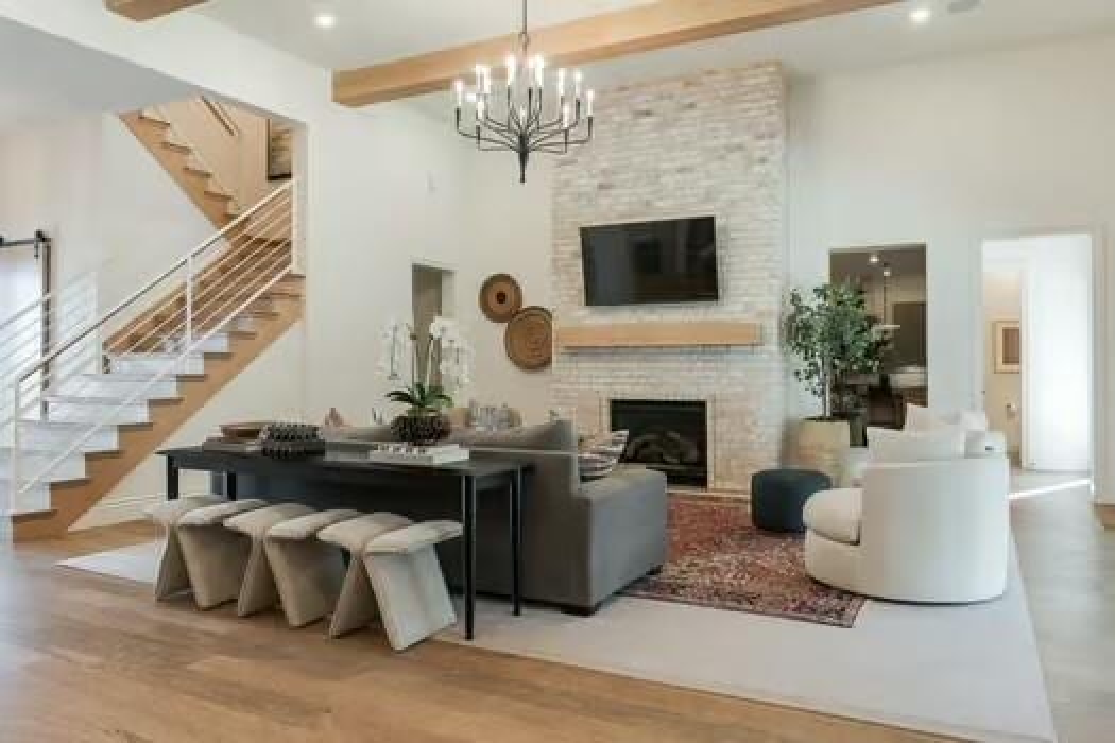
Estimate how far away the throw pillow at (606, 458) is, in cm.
407.0
